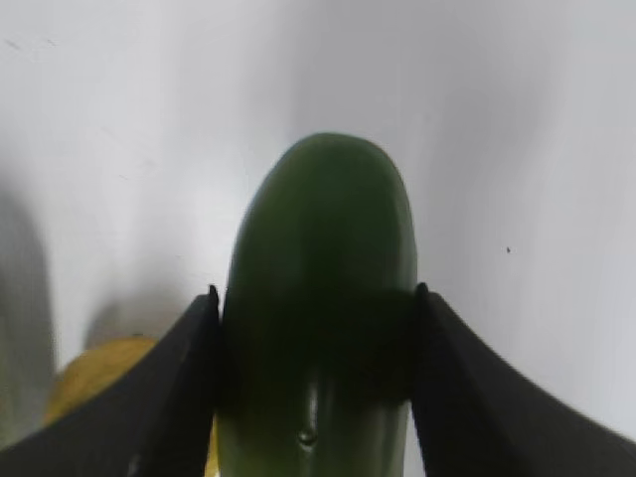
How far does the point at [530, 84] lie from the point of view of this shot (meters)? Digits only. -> 0.211
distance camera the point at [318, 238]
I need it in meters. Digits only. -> 0.096
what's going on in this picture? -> a black gripper is around a smooth, dark green object over a pale surface, with something yellow-orange partly hidden at the lower left.
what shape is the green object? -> long with a rounded end
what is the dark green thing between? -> the two black gripper fingers
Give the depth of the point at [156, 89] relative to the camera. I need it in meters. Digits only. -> 0.215
